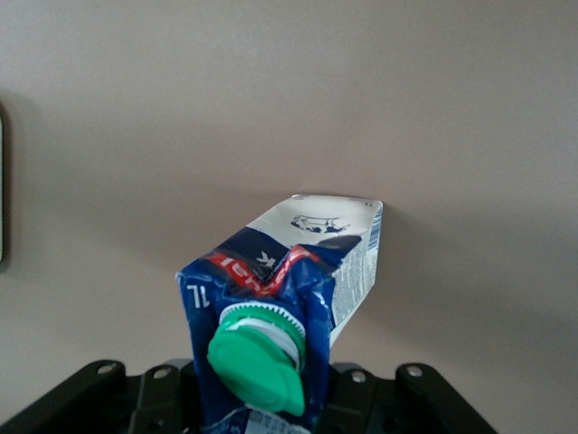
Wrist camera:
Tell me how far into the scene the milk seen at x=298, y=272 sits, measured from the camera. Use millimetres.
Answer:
The milk seen at x=298, y=272 sits about 131 millimetres away.
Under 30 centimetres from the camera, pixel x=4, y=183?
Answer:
no
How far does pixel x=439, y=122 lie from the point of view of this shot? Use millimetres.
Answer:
The depth is 257 millimetres.
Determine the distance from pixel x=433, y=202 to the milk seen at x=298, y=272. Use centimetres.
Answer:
My estimate is 18.1 centimetres.
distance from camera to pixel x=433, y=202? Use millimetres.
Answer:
It's roughly 272 millimetres from the lens.
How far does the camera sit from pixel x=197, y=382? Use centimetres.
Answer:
About 11.5 centimetres from the camera.
